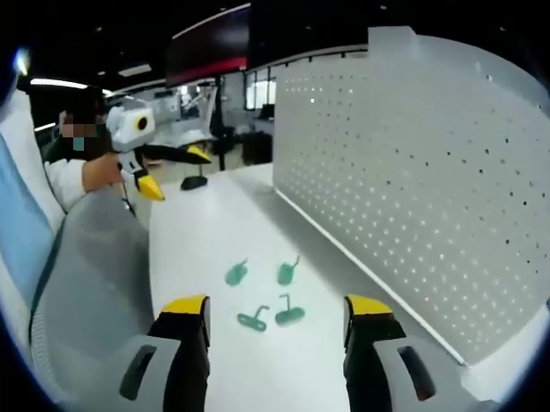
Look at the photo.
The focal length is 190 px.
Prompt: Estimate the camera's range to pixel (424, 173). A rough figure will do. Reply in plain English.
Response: About 8 inches from the camera.

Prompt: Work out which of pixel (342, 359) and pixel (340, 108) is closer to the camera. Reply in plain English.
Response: Pixel (342, 359) sits closer.

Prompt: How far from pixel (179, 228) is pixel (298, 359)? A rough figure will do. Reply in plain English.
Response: Roughly 15 inches.

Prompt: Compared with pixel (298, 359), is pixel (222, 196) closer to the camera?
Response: no

